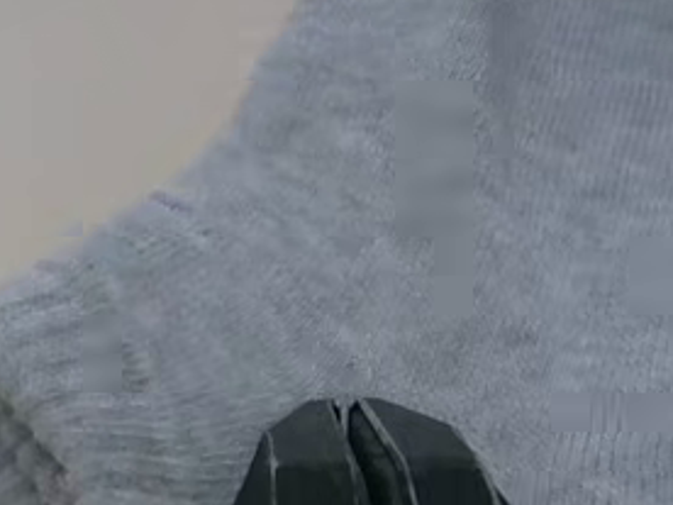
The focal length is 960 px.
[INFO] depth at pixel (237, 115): 13.5 centimetres
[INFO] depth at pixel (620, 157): 13.8 centimetres
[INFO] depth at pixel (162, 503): 8.8 centimetres
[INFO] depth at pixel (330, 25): 14.9 centimetres
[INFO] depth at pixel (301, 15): 15.3 centimetres
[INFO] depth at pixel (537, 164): 13.5 centimetres
